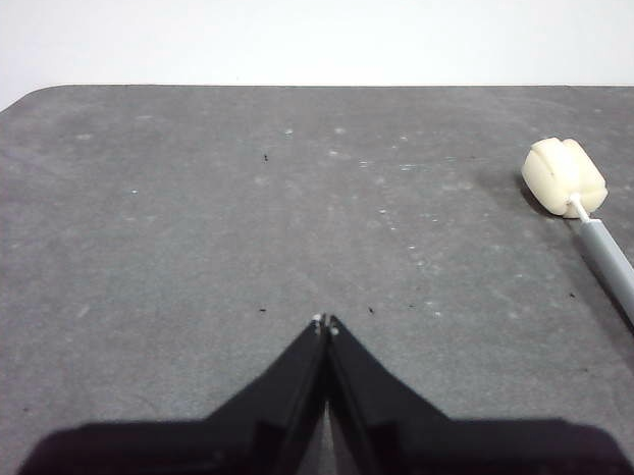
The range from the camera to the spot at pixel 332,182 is 18.1 inches.
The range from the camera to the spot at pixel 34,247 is 14.0 inches.
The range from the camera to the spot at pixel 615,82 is 30.0 inches.
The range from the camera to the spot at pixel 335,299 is 12.4 inches.
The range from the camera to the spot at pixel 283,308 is 12.1 inches.
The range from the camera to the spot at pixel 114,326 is 11.4 inches.
